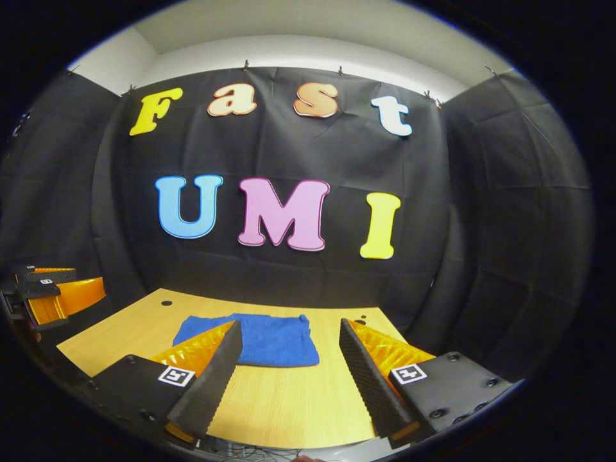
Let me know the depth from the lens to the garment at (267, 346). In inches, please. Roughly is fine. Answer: about 13 in
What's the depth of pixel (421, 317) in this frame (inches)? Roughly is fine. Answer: about 22 in
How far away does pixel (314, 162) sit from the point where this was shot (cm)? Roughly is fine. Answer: about 50 cm
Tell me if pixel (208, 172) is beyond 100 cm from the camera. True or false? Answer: false
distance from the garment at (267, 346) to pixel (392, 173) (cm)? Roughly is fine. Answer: about 56 cm
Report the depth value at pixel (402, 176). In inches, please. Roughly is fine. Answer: about 20 in
